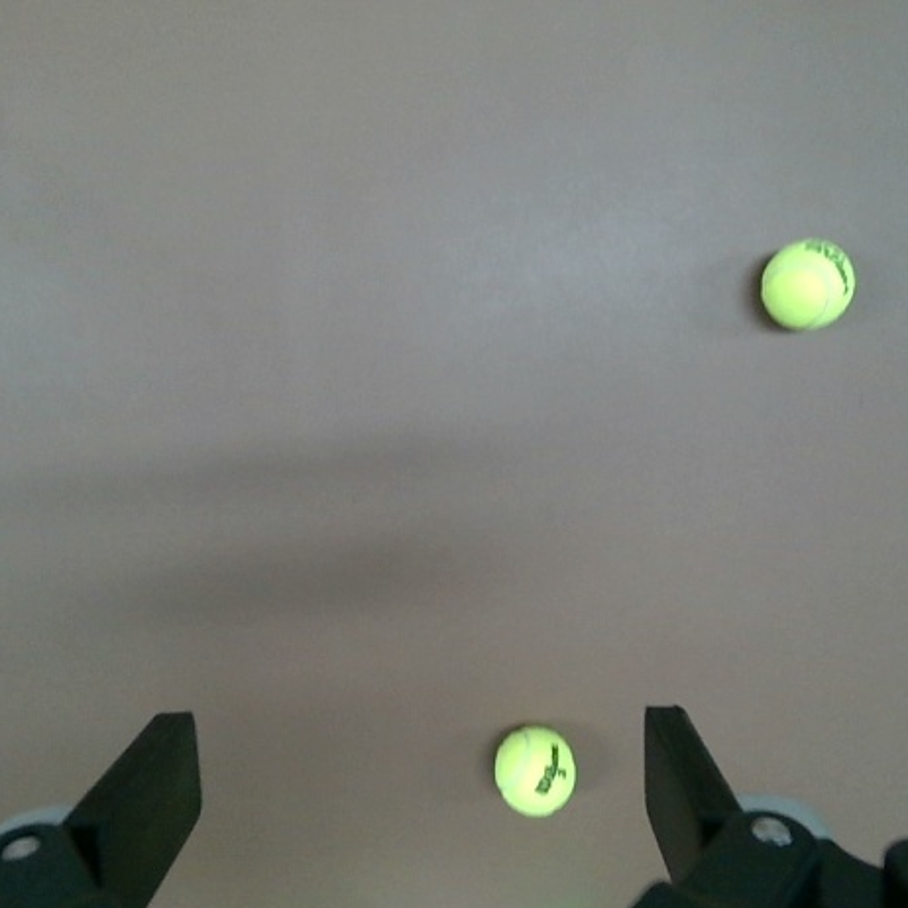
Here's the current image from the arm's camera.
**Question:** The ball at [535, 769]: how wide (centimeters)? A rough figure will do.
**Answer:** 7 cm.

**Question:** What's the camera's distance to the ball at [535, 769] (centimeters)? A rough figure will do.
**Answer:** 62 cm.

